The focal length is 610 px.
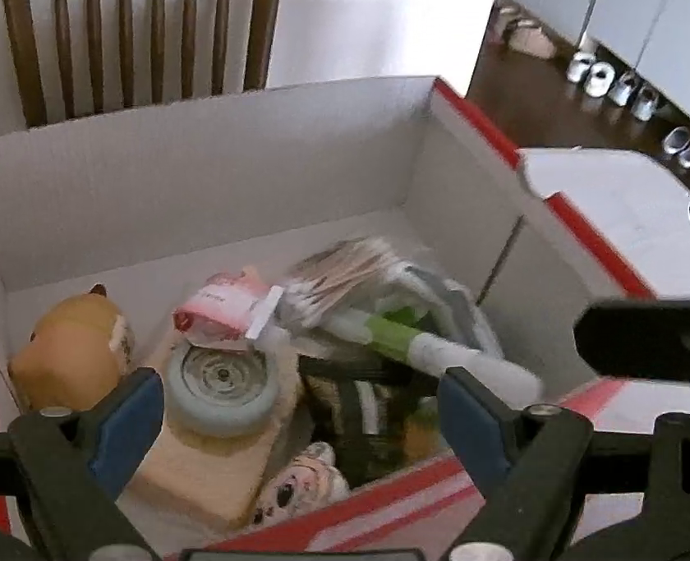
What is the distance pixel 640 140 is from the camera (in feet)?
7.183

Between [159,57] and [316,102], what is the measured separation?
2.458ft

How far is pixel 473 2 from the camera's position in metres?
1.159

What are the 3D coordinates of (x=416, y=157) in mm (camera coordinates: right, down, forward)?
(48, -81, 398)

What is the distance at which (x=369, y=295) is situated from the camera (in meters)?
0.316

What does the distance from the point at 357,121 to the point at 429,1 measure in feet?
2.976

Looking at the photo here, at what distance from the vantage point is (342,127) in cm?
35.3

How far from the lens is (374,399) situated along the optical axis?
0.279 meters

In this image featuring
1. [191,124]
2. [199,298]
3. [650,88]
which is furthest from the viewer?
[650,88]

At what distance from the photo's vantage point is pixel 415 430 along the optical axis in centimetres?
28.6

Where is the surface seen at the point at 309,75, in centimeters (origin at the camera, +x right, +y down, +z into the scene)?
(-6.7, -39.9, 115.1)

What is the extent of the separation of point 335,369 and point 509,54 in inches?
98.97

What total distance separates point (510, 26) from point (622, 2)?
537mm

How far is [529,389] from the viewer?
0.247 m

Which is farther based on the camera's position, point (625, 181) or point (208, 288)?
point (625, 181)

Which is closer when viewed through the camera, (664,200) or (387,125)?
(387,125)

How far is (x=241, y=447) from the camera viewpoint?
0.866 feet

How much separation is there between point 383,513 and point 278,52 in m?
1.017

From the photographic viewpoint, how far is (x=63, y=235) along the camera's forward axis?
30.9 cm

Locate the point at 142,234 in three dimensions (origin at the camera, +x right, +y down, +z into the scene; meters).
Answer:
(-0.116, -0.026, 0.339)

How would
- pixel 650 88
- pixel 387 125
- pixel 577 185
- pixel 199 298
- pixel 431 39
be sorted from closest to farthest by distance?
pixel 199 298
pixel 387 125
pixel 577 185
pixel 431 39
pixel 650 88

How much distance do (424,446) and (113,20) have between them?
89.4 centimetres

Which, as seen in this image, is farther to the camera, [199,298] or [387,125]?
[387,125]
